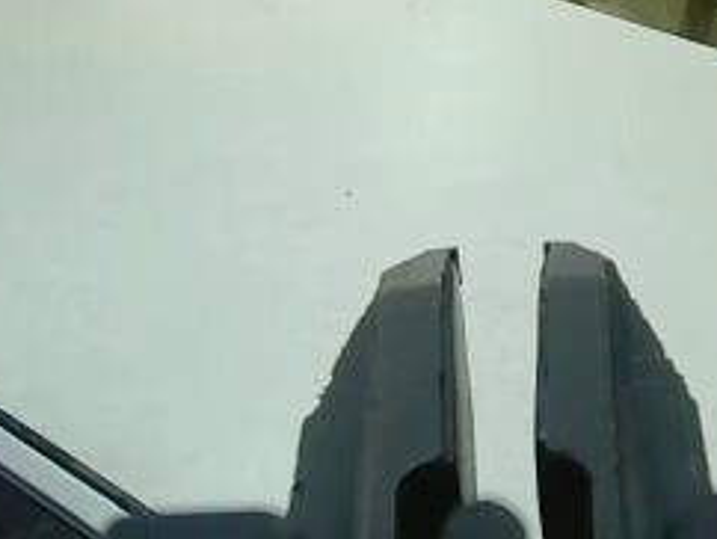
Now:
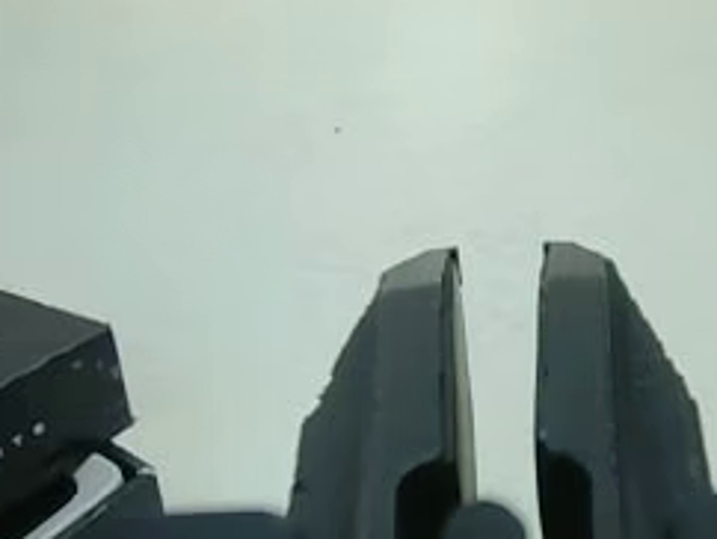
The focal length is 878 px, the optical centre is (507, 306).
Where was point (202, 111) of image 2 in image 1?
[219, 171]
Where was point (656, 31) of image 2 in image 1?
[651, 100]
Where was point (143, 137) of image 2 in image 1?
[162, 196]
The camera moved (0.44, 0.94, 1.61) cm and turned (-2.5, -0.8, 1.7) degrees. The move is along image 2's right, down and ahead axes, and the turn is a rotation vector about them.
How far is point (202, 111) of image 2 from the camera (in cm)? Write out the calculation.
Match in image 1: (219, 171)
Lens distortion: small
Corrected for the turn = (219, 171) rotated by (2.5, 0.8, -1.7) degrees = (226, 141)
Parallax in y = 141 − 111 = 30 px
Pixels from centre = 141 − 306 = -165 px
Depth = (focal length × move down − pixels from centre × move ahead) / parallax = (878 × 0.94 − (-165) × 1.61) / 30 = (825.32 − (-265.65)) / 30 = 1090.97 / 30 = 36.4 cm
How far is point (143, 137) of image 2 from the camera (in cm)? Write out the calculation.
Match in image 1: (162, 196)
Lens distortion: small
Corrected for the turn = (162, 196) rotated by (2.5, 0.8, -1.7) degrees = (170, 168)
Parallax in y = 168 − 137 = 31 px
Pixels from centre = 168 − 306 = -138 px
Depth = (focal length × move down − pixels from centre × move ahead) / parallax = (878 × 0.94 − (-138) × 1.61) / 31 = (825.32 − (-222.18)) / 31 = 1047.5 / 31 = 33.8 cm
